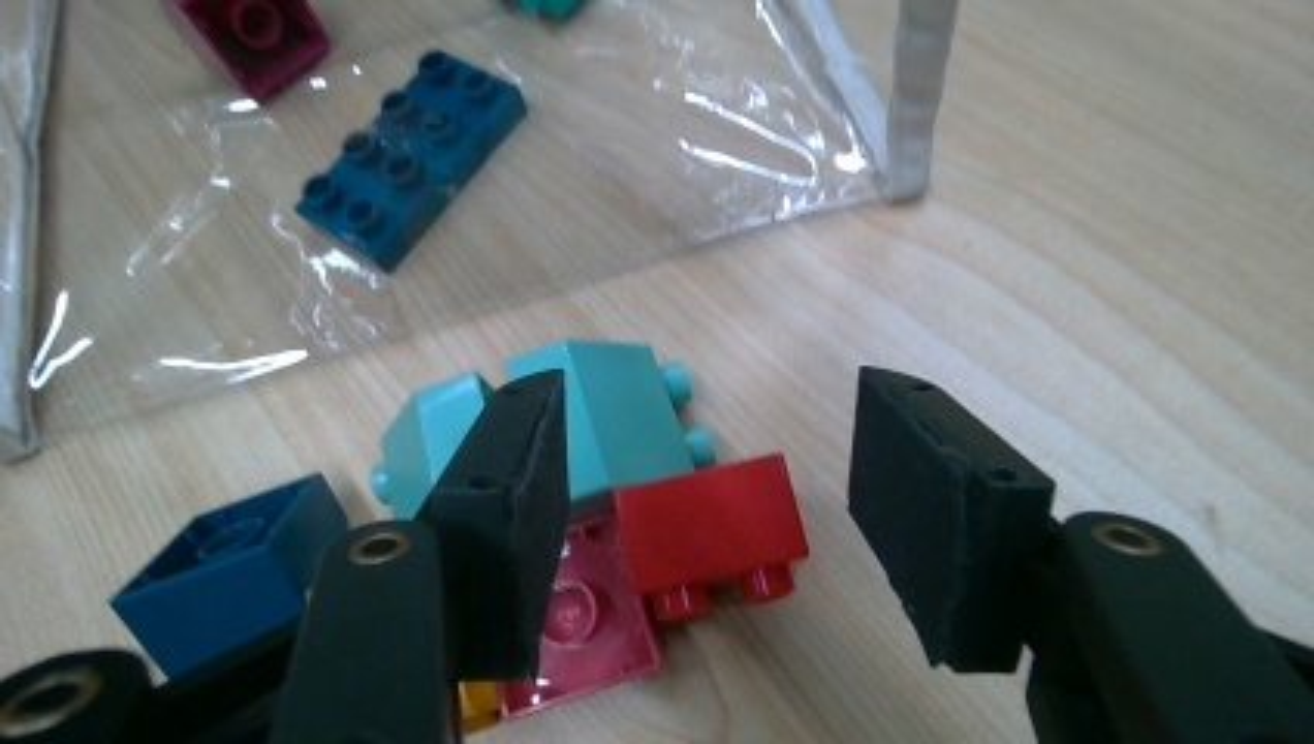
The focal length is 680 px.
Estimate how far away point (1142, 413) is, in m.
0.15
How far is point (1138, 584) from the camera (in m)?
0.06
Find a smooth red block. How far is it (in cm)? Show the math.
Pixel: (708, 522)
Opposite edges: (628, 558), (798, 521)
Size in the image = sqrt((798 - 628)^2 + (558 - 521)^2) = 174 px
Physical size ≈ 3.0 cm
Depth = focal length * physical size / size in the image = 680 * 3.0 / 174 = 11.7 cm
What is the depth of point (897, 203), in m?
0.17
